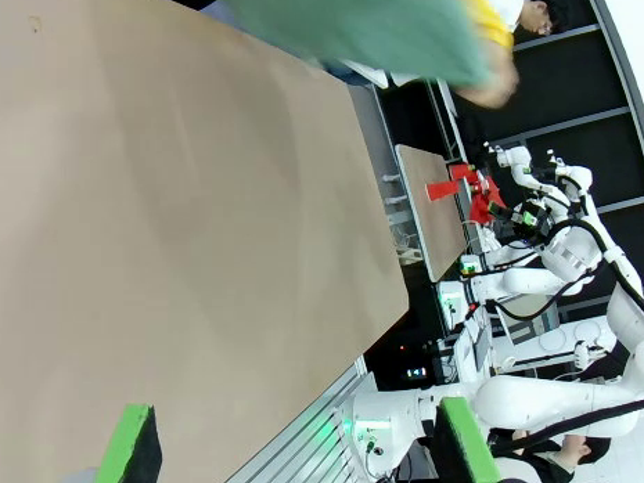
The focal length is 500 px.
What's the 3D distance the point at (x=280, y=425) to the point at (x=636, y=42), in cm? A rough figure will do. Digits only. 457
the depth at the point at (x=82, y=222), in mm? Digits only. 406
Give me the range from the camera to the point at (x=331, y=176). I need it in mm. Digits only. 968
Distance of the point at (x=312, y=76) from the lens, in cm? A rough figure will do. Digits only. 103
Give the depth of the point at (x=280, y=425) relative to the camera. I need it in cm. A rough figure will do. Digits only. 60
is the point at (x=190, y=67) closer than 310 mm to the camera no
